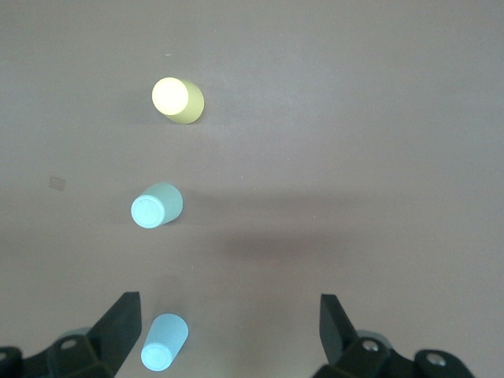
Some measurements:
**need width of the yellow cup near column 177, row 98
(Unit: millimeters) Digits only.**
67

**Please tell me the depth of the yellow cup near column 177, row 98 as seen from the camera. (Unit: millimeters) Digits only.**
467

